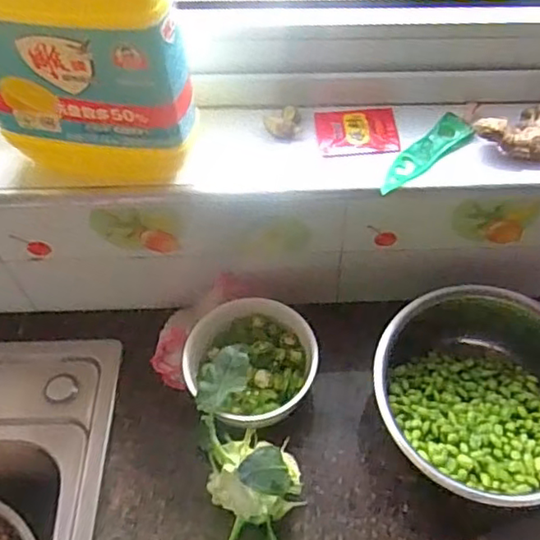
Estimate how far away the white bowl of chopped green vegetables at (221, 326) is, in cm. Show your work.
Endpoints: (182, 362), (318, 362)
Actual size ≈ 11.9 cm
Apparent size = 318 - 182 = 136 px
Focal length ≈ 610 px
Depth = focal length × actual size / apparent size = 610 × 11.9 / 136 = 53.4 cm
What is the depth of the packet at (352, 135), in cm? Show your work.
Endpoints: (315, 136), (398, 130)
Actual size ≈ 7.0 cm
Apparent size = √((398 - 315)² + (136 - 130)²) = 83 px
Depth = focal length × actual size / apparent size = 610 × 7.0 / 83 = 51.4 cm
